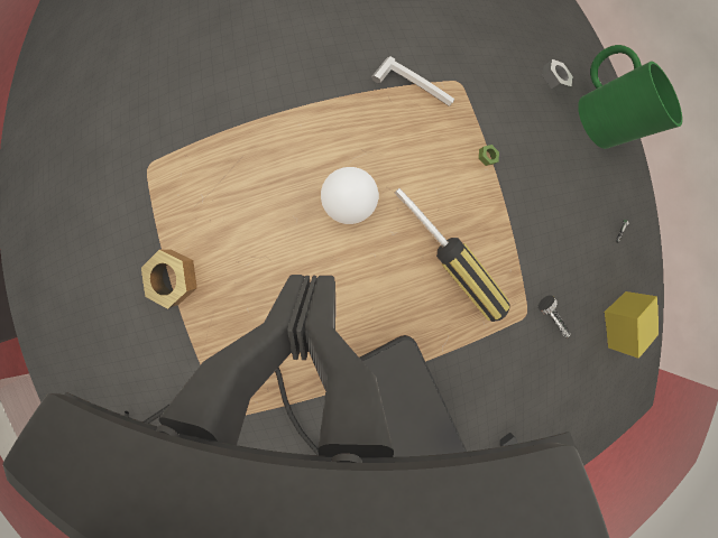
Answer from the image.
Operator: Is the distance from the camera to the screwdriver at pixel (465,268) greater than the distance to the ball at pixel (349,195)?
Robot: yes
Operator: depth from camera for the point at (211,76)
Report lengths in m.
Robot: 0.20 m
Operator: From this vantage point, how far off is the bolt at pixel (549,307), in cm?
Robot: 23 cm
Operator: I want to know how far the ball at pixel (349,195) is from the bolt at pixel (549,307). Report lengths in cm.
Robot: 20 cm
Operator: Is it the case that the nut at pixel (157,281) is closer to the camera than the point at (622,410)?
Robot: yes
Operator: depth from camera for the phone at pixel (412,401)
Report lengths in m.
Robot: 0.23 m
